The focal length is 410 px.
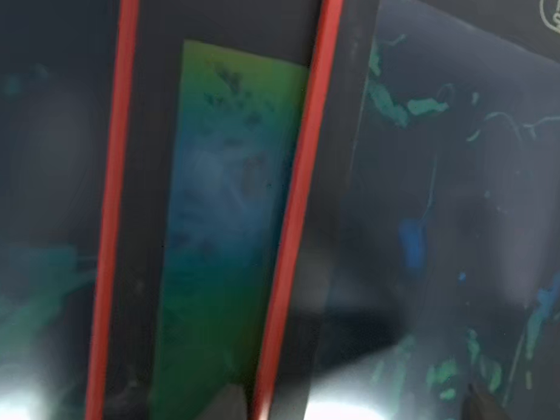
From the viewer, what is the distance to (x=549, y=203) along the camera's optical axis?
122mm

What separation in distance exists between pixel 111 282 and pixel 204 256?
21 millimetres

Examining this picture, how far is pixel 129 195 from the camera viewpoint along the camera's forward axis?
0.100m

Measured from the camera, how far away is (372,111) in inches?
3.99

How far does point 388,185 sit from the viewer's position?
108 mm

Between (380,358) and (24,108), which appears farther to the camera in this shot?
(380,358)

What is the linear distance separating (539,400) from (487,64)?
4.28 inches

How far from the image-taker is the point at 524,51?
10.5 centimetres

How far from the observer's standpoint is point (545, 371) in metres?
0.134

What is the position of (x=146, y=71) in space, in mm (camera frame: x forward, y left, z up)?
(95, 29, 29)

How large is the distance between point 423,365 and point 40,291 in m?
0.102

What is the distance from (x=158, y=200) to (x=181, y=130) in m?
0.016

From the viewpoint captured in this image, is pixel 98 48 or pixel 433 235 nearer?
pixel 98 48

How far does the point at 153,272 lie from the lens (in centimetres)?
10.5

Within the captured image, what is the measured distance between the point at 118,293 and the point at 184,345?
20mm

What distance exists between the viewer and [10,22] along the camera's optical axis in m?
0.087

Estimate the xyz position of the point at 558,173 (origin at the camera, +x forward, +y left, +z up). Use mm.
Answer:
(120, -91, 11)

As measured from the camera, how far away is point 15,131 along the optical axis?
0.303 feet

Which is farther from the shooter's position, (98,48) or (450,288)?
(450,288)

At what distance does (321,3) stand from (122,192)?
2.46 inches

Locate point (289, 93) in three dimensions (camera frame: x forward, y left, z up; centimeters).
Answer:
(10.2, -0.3, 2.7)
